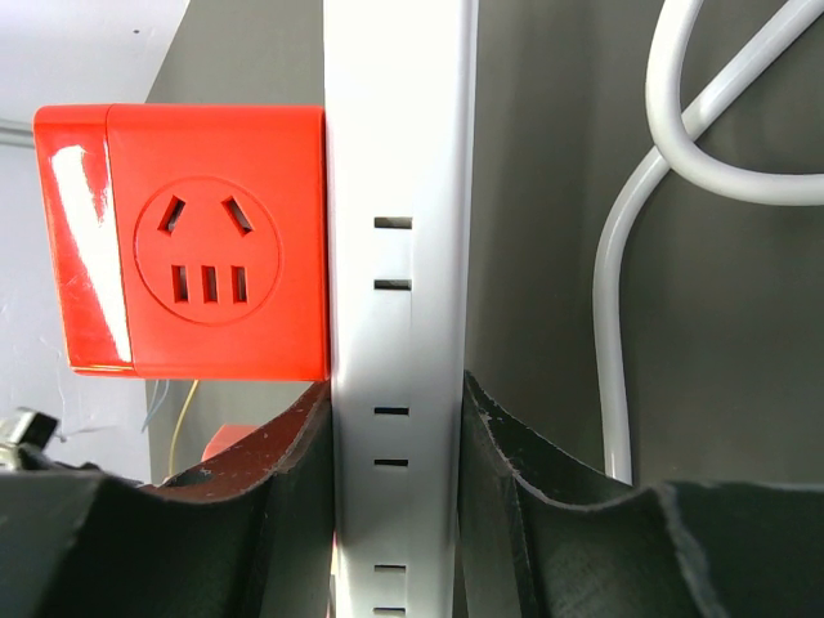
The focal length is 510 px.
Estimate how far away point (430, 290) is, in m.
0.106
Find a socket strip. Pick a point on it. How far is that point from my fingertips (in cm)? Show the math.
Where the fingertips would meet: at (399, 381), depth ≈ 14.9 cm
Socket strip: at (399, 57), depth ≈ 9.5 cm
Forward = object depth − fingertip depth = 9.5 − 14.9 = -5.4 cm
Right of the fingertips ≈ 0.1 cm
Down from the fingertips ≈ -6.9 cm
Straight-line distance = √(forward² + right² + down²) = √((-5.4)² + 0.1² + (-6.9)²) = 8.8 cm
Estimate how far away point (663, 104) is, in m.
0.120
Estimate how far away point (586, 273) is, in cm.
15.8
